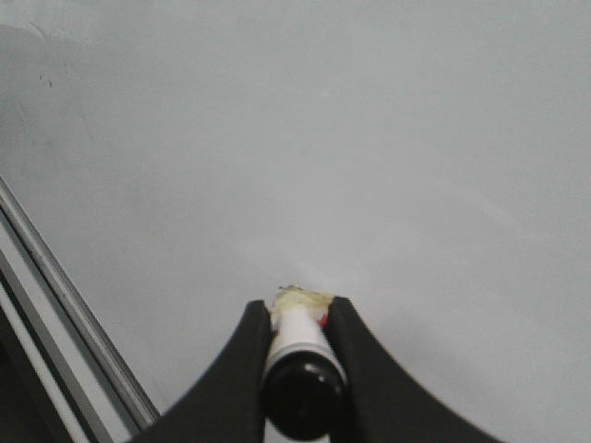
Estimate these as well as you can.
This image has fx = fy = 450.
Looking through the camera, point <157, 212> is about 290 mm away.
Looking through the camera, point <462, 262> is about 180 mm away.
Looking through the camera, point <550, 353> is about 164 mm away.
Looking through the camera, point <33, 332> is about 415 mm away.
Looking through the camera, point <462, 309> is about 181 mm away.
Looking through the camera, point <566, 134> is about 158 mm away.
